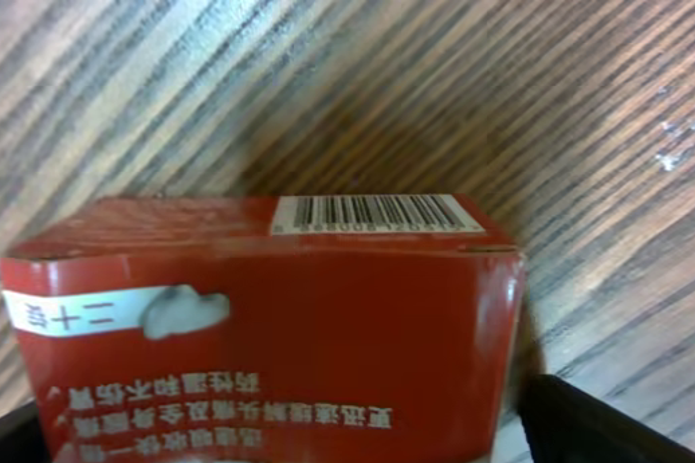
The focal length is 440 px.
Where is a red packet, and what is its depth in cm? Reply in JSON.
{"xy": [266, 336], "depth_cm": 6.2}
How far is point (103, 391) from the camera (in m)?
0.064
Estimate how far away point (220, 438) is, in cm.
6.7
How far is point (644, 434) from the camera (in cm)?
6.5
